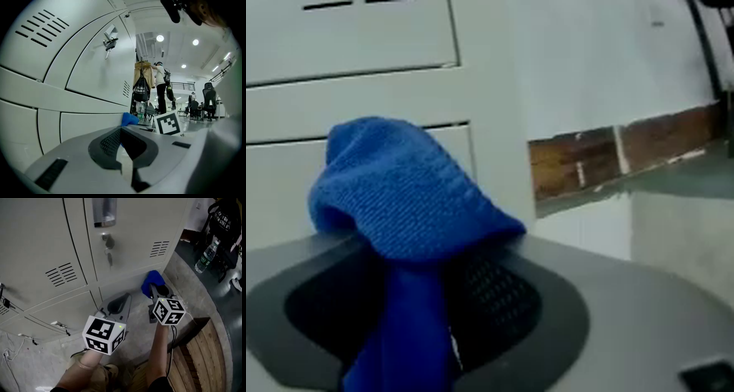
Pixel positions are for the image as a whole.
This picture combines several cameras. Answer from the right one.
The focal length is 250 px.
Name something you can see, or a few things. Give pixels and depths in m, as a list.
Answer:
- cloth [401,186]: 0.084 m

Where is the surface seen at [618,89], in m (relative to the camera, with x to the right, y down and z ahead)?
(0.405, -0.291, 0.722)

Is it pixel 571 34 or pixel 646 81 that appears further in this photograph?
pixel 646 81

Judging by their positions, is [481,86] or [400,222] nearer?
[400,222]

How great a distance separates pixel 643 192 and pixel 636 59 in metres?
0.47

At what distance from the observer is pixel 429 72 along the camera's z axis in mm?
116

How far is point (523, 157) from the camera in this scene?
14.2 cm

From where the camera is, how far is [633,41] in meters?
0.74

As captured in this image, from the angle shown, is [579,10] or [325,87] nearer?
[325,87]

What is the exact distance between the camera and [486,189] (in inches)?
5.42

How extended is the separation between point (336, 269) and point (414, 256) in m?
0.03

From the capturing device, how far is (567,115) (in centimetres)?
66.4

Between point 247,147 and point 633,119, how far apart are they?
2.932ft

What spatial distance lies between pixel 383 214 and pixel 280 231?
71mm

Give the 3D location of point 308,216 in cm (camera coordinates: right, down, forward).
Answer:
(-8.7, 1.6, 10.8)

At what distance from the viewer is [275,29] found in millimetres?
81

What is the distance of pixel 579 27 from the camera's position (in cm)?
65.6

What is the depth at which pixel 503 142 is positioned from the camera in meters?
0.14
